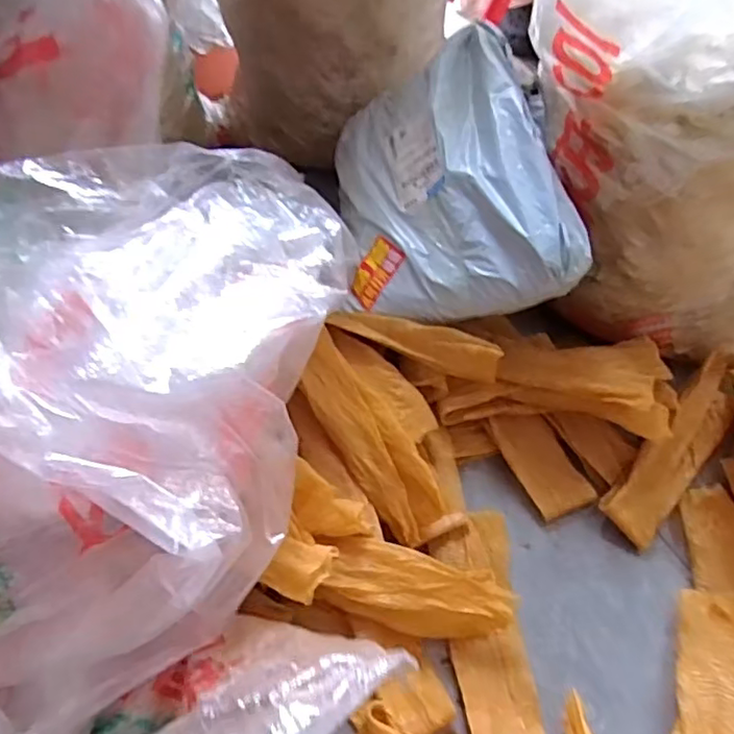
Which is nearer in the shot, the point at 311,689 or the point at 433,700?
the point at 311,689

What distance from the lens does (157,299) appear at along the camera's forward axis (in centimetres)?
58.5

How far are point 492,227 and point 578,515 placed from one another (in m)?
0.36

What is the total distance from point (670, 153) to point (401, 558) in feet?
1.74

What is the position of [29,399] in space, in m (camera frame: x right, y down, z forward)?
(-0.261, 0.025, 0.487)

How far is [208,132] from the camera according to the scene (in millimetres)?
1019

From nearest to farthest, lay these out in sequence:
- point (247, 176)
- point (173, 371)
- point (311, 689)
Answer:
point (311, 689)
point (173, 371)
point (247, 176)

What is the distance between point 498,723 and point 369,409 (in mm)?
351

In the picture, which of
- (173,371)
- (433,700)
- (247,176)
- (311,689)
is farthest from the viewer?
(247,176)

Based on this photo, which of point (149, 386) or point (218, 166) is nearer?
point (149, 386)

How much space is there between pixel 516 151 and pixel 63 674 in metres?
0.70

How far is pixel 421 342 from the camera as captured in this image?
2.520 feet

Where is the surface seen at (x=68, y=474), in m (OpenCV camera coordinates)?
(-0.232, 0.084, 0.489)

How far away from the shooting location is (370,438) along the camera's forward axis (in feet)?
2.39

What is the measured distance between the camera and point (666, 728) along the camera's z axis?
64.6cm

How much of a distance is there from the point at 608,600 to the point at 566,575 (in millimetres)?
53

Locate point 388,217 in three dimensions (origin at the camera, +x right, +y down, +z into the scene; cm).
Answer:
(2.7, -19.2, 80.6)

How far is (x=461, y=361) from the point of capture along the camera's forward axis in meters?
0.76

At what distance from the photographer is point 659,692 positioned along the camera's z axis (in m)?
0.67

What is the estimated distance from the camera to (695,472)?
0.81 meters

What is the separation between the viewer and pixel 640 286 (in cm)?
77.6

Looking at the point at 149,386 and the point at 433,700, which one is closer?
the point at 149,386

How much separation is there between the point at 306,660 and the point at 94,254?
0.42m
